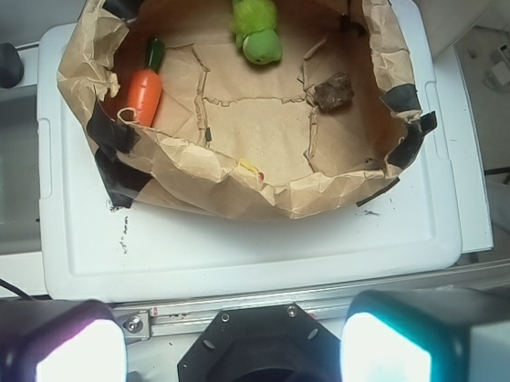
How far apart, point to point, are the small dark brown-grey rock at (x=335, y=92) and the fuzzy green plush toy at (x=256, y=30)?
Approx. 9.3 cm.
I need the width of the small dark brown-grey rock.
Approx. 3.6 cm.
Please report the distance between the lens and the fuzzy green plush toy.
Approx. 27.2 cm.
